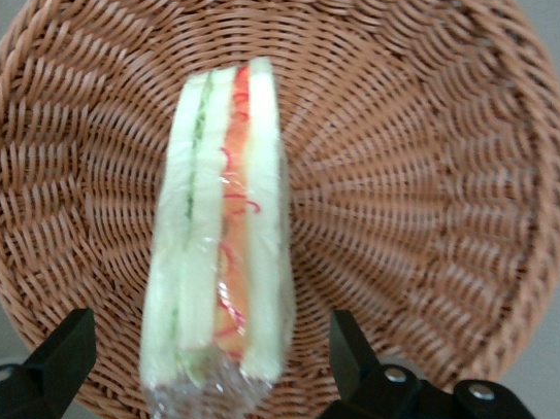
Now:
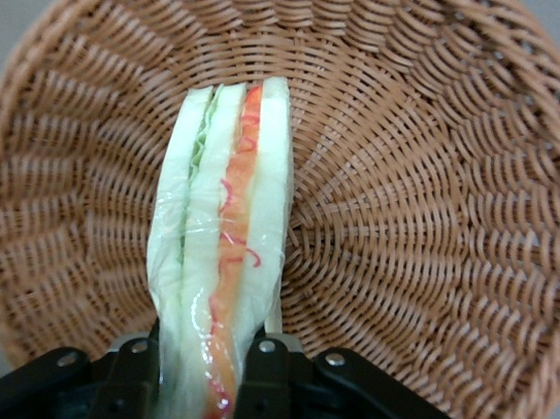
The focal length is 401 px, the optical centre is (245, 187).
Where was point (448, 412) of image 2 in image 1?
[441, 346]
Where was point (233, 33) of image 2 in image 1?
[209, 9]
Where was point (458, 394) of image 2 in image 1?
[449, 330]
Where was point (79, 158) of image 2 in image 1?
[73, 142]
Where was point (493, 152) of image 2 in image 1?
[462, 98]
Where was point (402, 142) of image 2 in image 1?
[377, 98]
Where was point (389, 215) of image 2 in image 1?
[371, 168]
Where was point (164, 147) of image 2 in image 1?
[153, 124]
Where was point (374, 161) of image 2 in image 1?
[353, 117]
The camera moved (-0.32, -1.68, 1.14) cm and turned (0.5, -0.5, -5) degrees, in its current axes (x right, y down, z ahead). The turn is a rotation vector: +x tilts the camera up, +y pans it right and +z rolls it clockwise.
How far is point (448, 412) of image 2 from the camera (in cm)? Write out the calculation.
In image 1: (441, 346)
Lens distortion: small
With the camera's turn undone = (441, 346) rotated by (-0.5, 0.5, 5) degrees = (431, 368)
Shift in y = 368 - 412 = -44 px
Pixels from centre = 368 - 187 = 181 px
Depth = (focal length * move down - pixels from centre * move ahead) / shift = (401 * (-1.68) - 181 * 1.14) / (-44) = (-673.68 - 206.34) / (-44) = -880.02 / (-44) = 20.0 cm
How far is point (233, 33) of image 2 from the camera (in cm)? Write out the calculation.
In image 1: (209, 9)
Lens distortion: small
With the camera's turn undone = (209, 9) rotated by (-0.5, 0.5, 5) degrees = (228, 11)
Shift in y = 11 - 33 = -22 px
Pixels from centre = 11 - 187 = -176 px
Depth = (focal length * move down - pixels from centre * move ahead) / shift = (401 * (-1.68) - (-176) * 1.14) / (-22) = (-673.68 - (-200.64)) / (-22) = -473.04 / (-22) = 21.5 cm
